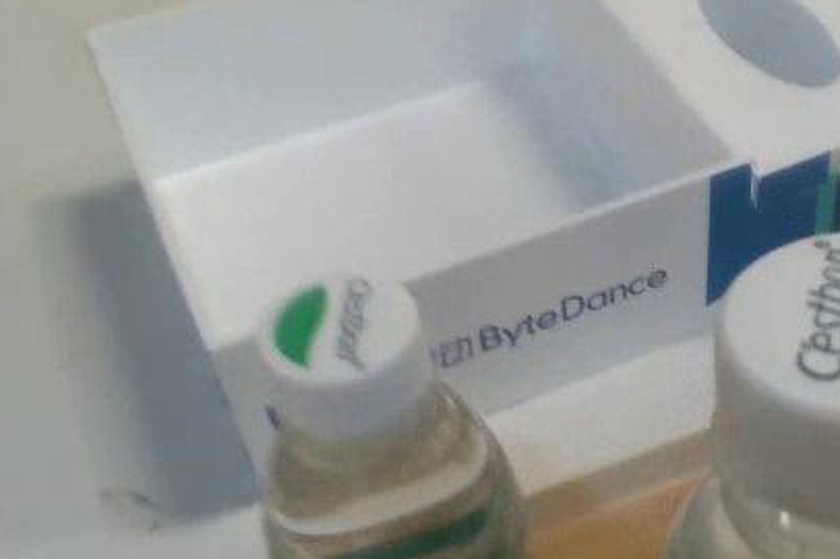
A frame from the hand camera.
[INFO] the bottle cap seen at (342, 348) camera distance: 238 mm
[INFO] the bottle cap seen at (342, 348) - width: 29 mm
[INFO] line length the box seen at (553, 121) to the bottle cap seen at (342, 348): 363 mm
